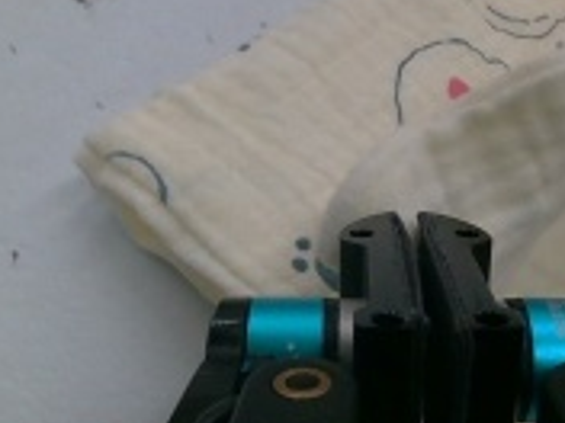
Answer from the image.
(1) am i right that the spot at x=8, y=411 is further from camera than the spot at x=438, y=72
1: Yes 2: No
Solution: 2
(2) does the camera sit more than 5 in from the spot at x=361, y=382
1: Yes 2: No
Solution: 2
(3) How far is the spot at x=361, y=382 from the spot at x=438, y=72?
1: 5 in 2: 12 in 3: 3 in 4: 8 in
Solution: 1
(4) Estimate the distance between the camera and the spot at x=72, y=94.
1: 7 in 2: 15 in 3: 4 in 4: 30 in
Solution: 1
